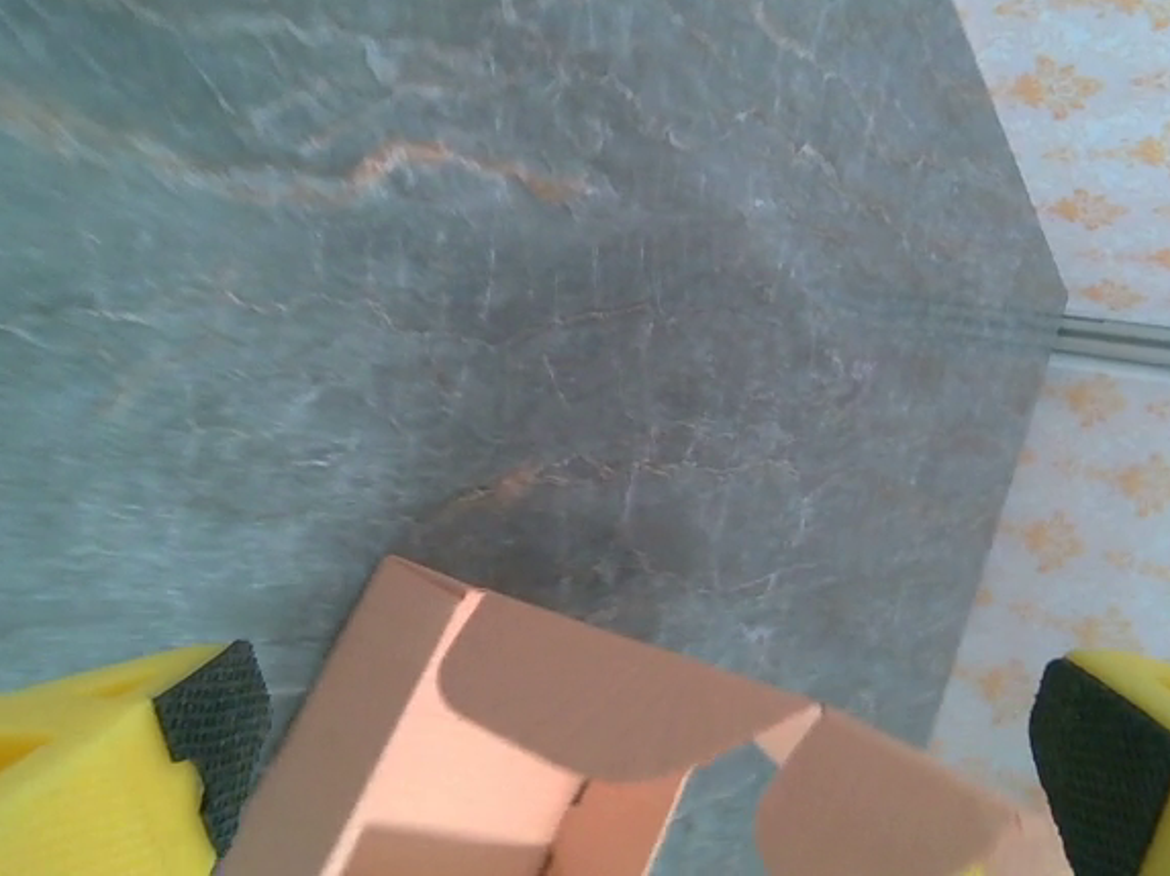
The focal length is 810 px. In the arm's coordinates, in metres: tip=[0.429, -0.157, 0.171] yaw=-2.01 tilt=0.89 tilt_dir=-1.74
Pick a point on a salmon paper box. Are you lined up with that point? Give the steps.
Salmon paper box: at (437, 789)
Spot straight below the gripper: (164, 442)
Gap right in the picture ≈ 0.065 m
Gap up in the picture ≈ -0.142 m
Picture right, in the arm's axes = (cos(yaw), sin(yaw)) = (cos(-2.01), sin(-2.01)) = (-0.425, -0.905)
Picture up, in the arm's axes = (-sin(yaw), cos(yaw)) = (0.905, -0.425)
Move = gap right · picture right + gap up · picture up = 0.065 · (-0.425, -0.905) + (-0.142) · (0.905, -0.425) = (-0.156, 0.002) m
Goal = tip + move = (0.429, -0.157) + (-0.156, 0.002) = (0.273, -0.155) m
Distance to move = √((-0.156)² + 0.002²) = 0.156 m
Lined up (within 0.02 m)? 0.156 ≥ 0.02, so no
